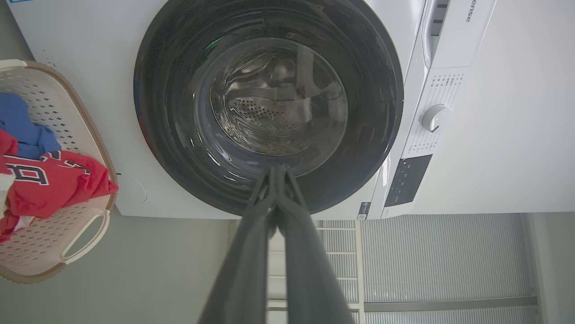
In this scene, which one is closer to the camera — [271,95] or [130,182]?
[271,95]

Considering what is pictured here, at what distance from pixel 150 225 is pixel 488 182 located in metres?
1.100

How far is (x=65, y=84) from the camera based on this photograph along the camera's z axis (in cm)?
34.7

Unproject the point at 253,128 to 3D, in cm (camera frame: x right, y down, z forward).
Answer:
(-7.4, -6.1, 51.9)

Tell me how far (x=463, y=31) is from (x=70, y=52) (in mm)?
701

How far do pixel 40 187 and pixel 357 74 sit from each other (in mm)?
545

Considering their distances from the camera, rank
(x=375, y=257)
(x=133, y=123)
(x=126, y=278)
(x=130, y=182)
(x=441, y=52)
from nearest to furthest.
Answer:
(x=441, y=52)
(x=133, y=123)
(x=130, y=182)
(x=126, y=278)
(x=375, y=257)

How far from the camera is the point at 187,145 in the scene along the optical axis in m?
0.454

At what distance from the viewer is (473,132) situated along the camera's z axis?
0.489 m

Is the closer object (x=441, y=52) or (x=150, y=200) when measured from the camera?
(x=441, y=52)

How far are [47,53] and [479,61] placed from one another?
0.807 m

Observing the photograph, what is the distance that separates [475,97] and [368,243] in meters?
1.575

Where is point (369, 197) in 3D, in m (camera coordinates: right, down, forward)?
(0.219, 0.109, 0.564)

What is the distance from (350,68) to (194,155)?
0.350 metres

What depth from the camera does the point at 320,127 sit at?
1.567 ft

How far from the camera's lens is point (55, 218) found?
399 millimetres

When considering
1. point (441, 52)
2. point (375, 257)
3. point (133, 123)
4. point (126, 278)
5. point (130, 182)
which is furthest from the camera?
point (375, 257)

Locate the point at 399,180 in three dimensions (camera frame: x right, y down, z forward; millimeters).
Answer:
(287, 64, 545)

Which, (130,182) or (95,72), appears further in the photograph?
(130,182)

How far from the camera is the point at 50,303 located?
0.439m

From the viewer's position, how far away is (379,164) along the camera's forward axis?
45.2 centimetres

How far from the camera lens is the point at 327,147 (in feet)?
1.606

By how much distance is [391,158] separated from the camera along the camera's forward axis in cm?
50.0
